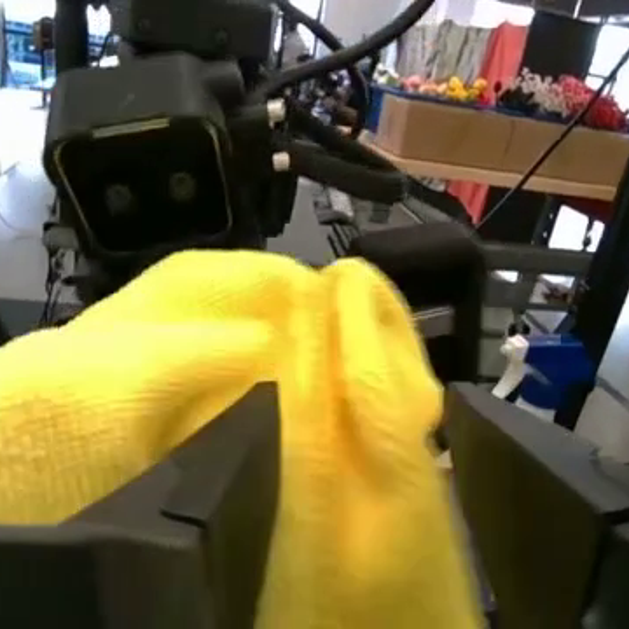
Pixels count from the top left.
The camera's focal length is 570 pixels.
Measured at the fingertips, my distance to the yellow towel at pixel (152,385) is 0.04 m.
